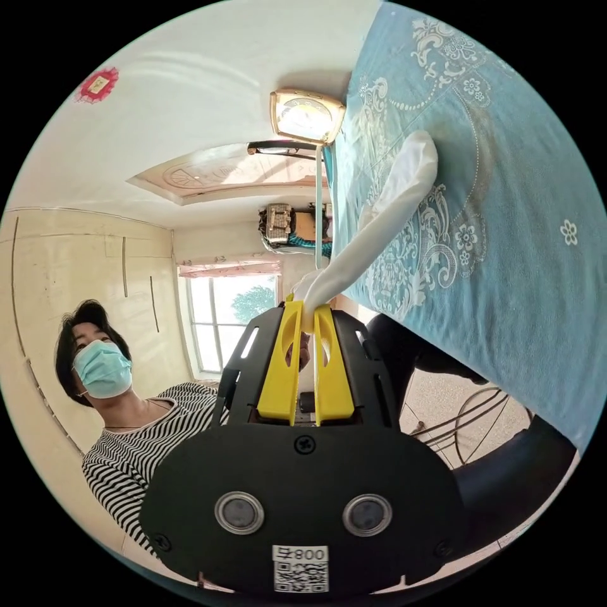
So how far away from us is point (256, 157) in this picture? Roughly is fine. About 1.1 metres from the camera.
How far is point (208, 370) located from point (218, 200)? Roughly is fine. Close to 3.6 metres.
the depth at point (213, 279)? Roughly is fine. Point (213, 279) sits about 3.1 metres away.
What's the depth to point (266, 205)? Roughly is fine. Looks like 2.0 metres.
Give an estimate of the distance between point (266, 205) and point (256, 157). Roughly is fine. Around 1.0 metres.
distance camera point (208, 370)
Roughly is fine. I'd estimate 3.6 metres.
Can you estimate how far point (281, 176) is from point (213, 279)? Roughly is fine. It comes to 2.3 metres.
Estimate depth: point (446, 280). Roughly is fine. Roughly 0.2 metres.
